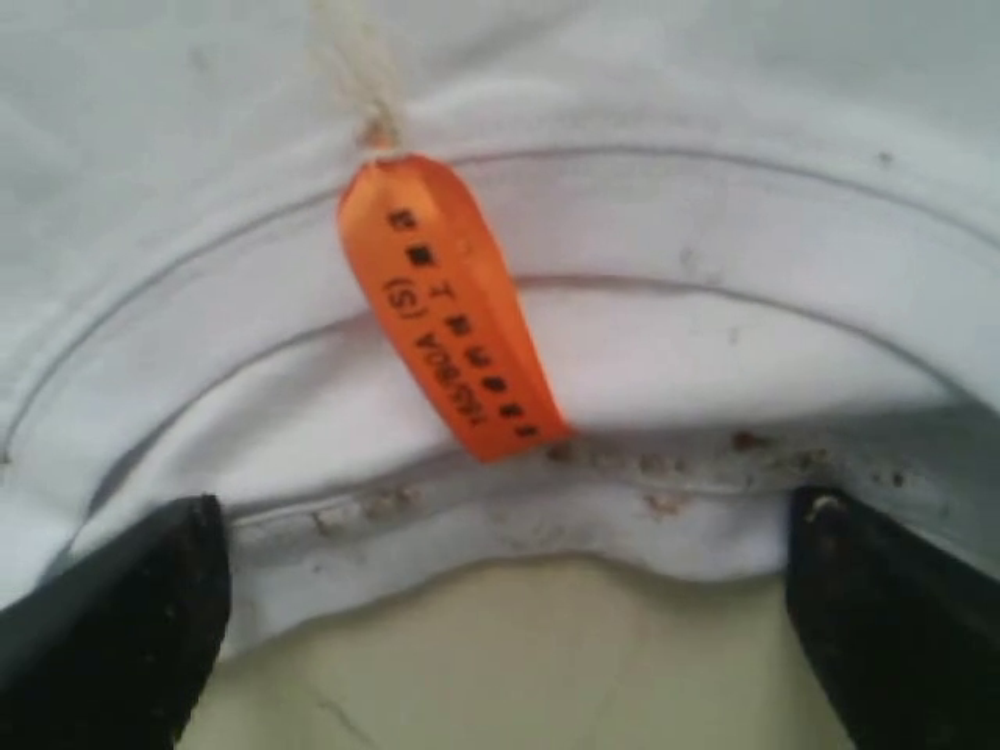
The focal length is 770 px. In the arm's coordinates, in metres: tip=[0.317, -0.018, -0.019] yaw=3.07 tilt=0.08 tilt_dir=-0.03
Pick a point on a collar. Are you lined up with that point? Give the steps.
Collar: at (625, 235)
Going straight down, the gripper lands at: (508, 539)
Gap right in the image ≈ 0.016 m
Gap up in the image ≈ 0.049 m
Image right, in the arm's axes = (cos(yaw), sin(yaw)) = (cos(3.07), sin(3.07)) = (-0.997, 0.072)
Image up, in the arm's axes = (-sin(yaw), cos(yaw)) = (-0.072, -0.997)
Move = gap right * image right + gap up * image up = 0.016 * (-0.997, 0.072) + 0.049 * (-0.072, -0.997) = (-0.019, -0.048) m
New position = tip + move = (0.317, -0.018) + (-0.019, -0.048) = (0.298, -0.066) m
Length of the move = sqrt((-0.019)^2 + (-0.048)^2) = 0.052 m
Lined up (within 0.02 m)? 0.052 >= 0.02, so no
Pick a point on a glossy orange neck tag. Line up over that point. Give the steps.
Glossy orange neck tag: at (446, 305)
Going straight down, the gripper lands at: (508, 539)
Gap right in the image ≈ -0.008 m
Gap up in the image ≈ 0.041 m
Image right, in the arm's axes = (cos(yaw), sin(yaw)) = (cos(3.07), sin(3.07)) = (-0.997, 0.072)
Image up, in the arm's axes = (-sin(yaw), cos(yaw)) = (-0.072, -0.997)
Move = gap right * image right + gap up * image up = -0.008 * (-0.997, 0.072) + 0.041 * (-0.072, -0.997) = (0.005, -0.041) m
New position = tip + move = (0.317, -0.018) + (0.005, -0.041) = (0.322, -0.059) m
Length of the move = sqrt(0.005^2 + (-0.041)^2) = 0.041 m
Lined up before the move (within 0.02 m)? 0.041 >= 0.02, so no
